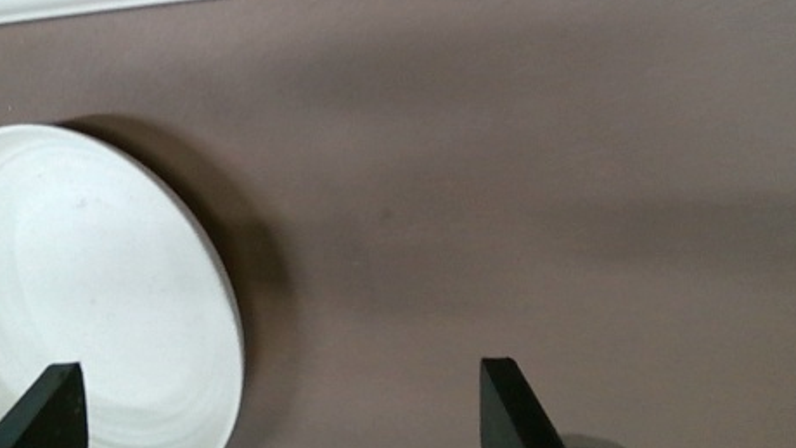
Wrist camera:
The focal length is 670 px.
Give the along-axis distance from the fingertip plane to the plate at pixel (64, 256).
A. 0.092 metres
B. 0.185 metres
B.
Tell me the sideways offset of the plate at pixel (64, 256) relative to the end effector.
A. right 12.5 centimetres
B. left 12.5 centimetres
B.
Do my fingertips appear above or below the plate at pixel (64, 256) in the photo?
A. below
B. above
A.
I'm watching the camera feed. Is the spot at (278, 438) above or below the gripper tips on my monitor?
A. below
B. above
A.
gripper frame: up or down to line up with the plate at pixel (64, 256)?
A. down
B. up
A.
